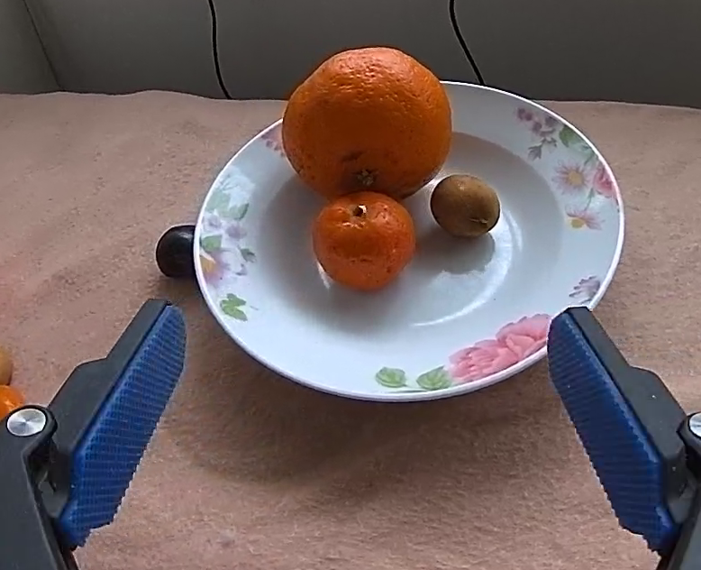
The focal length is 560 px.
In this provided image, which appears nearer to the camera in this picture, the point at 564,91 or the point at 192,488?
the point at 192,488

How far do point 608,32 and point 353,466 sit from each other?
1.255 feet

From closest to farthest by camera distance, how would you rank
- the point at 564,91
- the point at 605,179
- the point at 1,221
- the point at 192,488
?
the point at 192,488
the point at 605,179
the point at 1,221
the point at 564,91

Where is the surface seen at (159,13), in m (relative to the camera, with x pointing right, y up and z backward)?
(-0.189, 0.253, -0.466)

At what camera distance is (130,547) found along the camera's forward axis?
0.574ft

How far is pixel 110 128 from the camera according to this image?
34.6cm

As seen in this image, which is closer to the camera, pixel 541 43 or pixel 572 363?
pixel 572 363

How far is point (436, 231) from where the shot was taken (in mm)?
249

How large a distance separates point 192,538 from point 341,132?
0.166 m

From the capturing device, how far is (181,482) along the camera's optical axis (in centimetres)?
19.4

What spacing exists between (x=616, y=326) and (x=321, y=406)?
0.120m

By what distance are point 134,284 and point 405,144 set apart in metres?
0.146

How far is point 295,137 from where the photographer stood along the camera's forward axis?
0.756ft

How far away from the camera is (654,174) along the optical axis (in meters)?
0.254

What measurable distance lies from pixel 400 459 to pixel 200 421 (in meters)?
0.078

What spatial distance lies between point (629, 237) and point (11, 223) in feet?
1.145

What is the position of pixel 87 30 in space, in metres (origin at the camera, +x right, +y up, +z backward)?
(-0.291, 0.262, -0.509)

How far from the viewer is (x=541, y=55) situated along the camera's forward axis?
0.408 meters

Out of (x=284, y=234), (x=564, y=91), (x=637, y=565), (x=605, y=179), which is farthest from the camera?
(x=564, y=91)

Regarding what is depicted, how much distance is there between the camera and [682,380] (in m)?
0.186

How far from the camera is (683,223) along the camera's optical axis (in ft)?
0.761

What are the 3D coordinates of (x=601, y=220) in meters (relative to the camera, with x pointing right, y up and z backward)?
(0.100, 0.022, -0.206)

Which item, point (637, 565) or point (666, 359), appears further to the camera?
point (666, 359)
